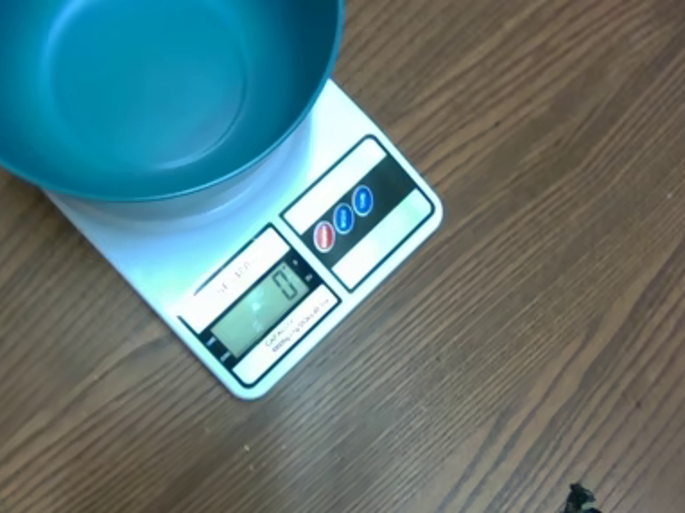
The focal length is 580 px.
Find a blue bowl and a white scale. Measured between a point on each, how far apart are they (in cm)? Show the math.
Blue bowl: pixel (128, 99), depth ≈ 28.4 cm
White scale: pixel (255, 257), depth ≈ 29.9 cm
Gap across the image ≈ 9.8 cm
Depth gap = 29.9 - 28.4 = 1.5 cm
Distance = √(gap across the image² + depth gap²) = √(9.8² + 1.5²) = 9.9 cm
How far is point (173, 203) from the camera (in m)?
0.278
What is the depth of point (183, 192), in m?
0.216
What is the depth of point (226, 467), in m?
0.307
